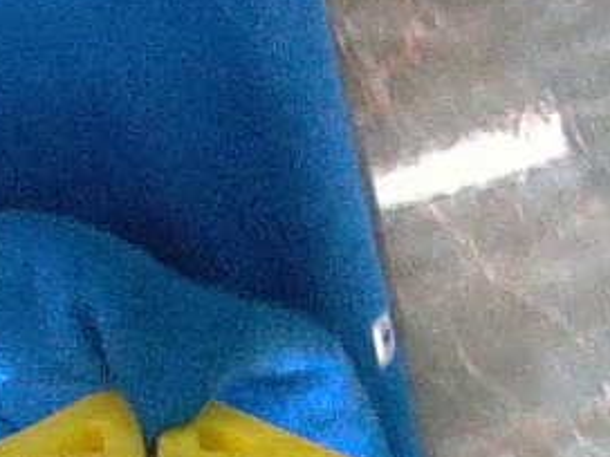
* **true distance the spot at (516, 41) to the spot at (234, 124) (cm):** 3.7
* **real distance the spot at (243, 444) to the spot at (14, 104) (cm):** 5.9
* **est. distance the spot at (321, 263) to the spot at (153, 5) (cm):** 4.3
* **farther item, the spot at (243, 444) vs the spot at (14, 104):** spot at (14, 104)
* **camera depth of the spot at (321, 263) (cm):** 12.6
